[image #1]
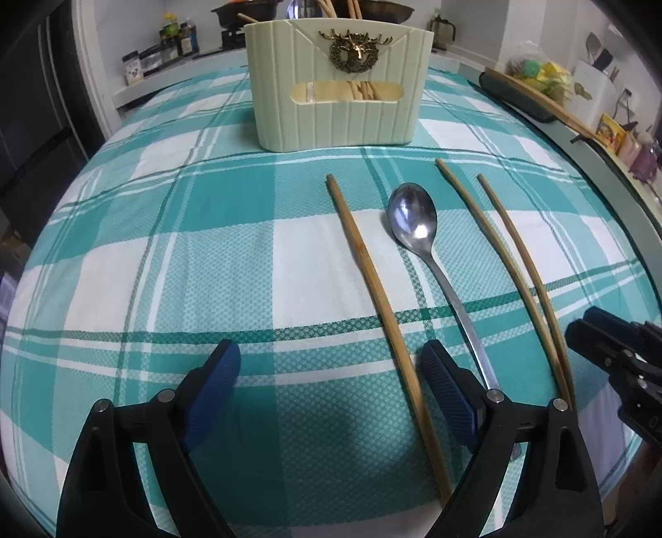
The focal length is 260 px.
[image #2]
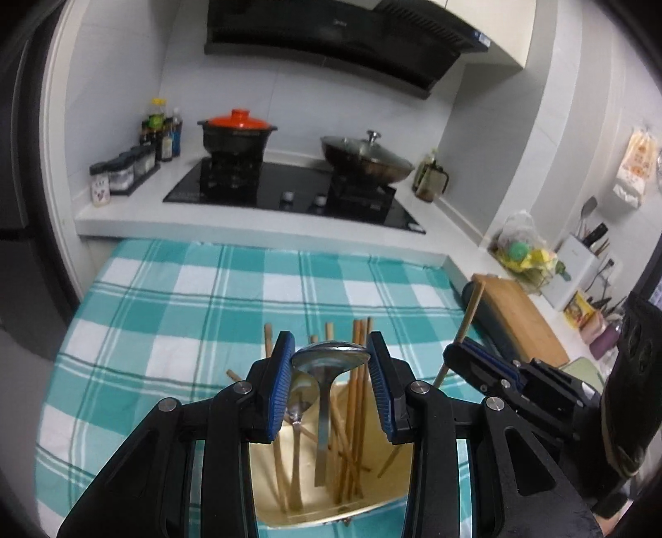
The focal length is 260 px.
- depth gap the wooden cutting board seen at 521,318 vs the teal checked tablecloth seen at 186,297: 7.8 cm
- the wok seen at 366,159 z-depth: 64.0 cm
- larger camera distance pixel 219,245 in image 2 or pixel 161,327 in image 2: pixel 219,245 in image 2
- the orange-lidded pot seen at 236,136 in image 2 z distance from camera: 58.8 cm
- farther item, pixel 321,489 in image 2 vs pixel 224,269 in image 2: pixel 224,269 in image 2
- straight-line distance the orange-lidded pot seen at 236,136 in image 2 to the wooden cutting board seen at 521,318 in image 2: 86.4 cm
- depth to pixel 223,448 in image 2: 5.2 cm
